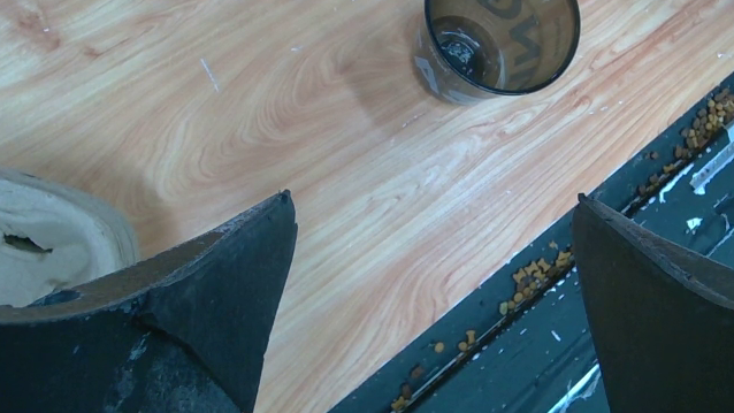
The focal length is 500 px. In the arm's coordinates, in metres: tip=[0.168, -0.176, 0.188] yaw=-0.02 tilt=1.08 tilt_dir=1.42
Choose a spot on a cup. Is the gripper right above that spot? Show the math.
Cup: at (498, 35)
Spot straight below the gripper: (365, 220)
Offset right in the image ~ 0.086 m
Offset up in the image ~ 0.129 m
Image right, in the arm's axes = (cos(yaw), sin(yaw)) = (cos(-0.02), sin(-0.02)) = (1.000, -0.020)
Image up, in the arm's axes = (-sin(yaw), cos(yaw)) = (0.020, 1.000)
Move = offset right * image right + offset up * image up = 0.086 * (1.000, -0.020) + 0.129 * (0.020, 1.000) = (0.089, 0.127) m
Goal = tip + move = (0.168, -0.176) + (0.089, 0.127) = (0.257, -0.049) m
Length of the move = sqrt(0.089**2 + 0.127**2) = 0.155 m
Lined up (within 0.02 m)? 0.155 >= 0.02, so no
